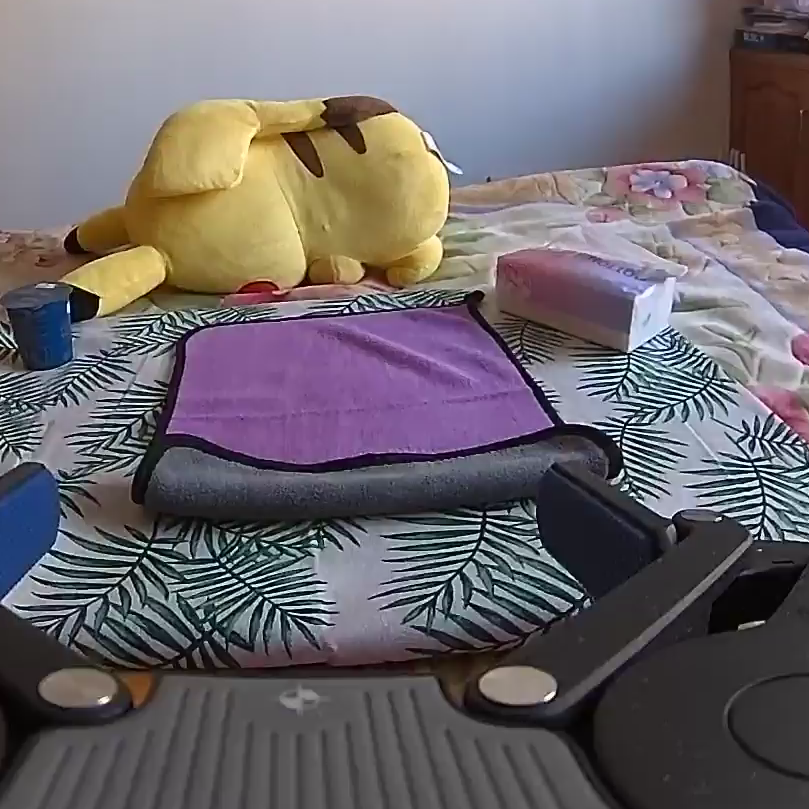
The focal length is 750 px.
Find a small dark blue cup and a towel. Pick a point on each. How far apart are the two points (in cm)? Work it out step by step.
Small dark blue cup: pixel (42, 325), depth ≈ 63.7 cm
Towel: pixel (347, 395), depth ≈ 57.3 cm
Offset across the image ≈ 27.2 cm
Depth offset = 63.7 − 57.3 = 6.4 cm
Distance = √(offset across the image² + depth offset²) = √(27.2² + 6.4²) = 27.9 cm
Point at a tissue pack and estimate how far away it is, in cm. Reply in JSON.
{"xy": [587, 295], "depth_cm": 62.8}
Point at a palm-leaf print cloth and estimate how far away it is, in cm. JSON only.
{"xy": [197, 565], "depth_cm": 39.8}
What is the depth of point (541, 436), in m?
0.469
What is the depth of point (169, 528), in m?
0.432
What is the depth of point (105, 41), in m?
1.755
